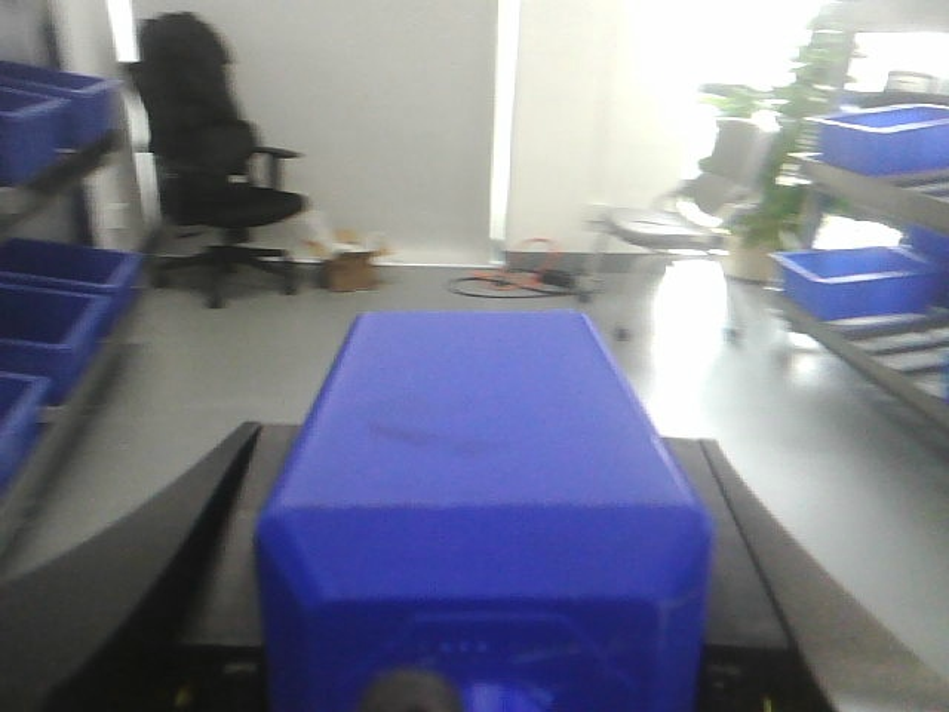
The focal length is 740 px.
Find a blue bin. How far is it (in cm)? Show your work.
Location: (482, 519)
Endpoints: (263, 511), (705, 511)
Size in the image = 705 - 263 = 442 px
Real size: about 4.4 cm
Distance = focal length * real size / size in the image = 740 * 4.4 / 442 = 7.4 cm
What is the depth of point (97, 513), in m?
1.70
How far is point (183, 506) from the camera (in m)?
0.09
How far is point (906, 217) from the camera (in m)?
2.13
